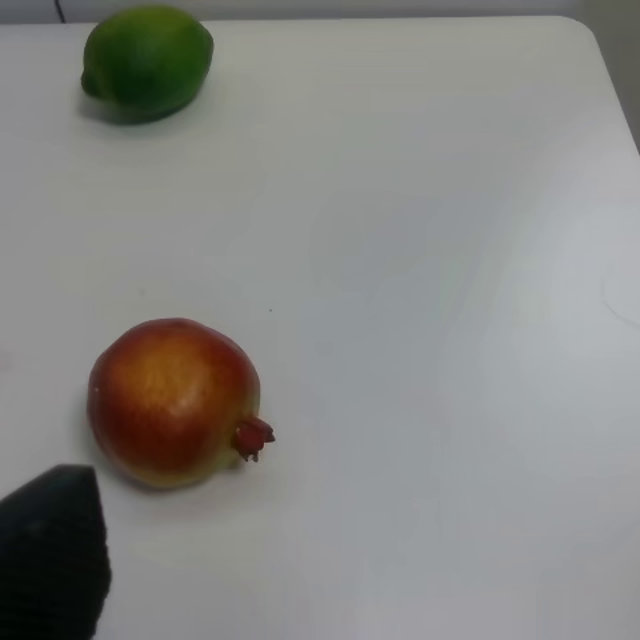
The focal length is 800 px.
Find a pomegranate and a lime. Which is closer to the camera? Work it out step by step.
Pomegranate: at (175, 402), depth ≈ 33.7 cm
Lime: at (148, 60), depth ≈ 50.2 cm
Comparison: 33.7 < 50.2
Answer: pomegranate
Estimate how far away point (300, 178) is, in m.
0.521
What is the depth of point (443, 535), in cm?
36.0
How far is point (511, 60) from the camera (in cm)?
59.4
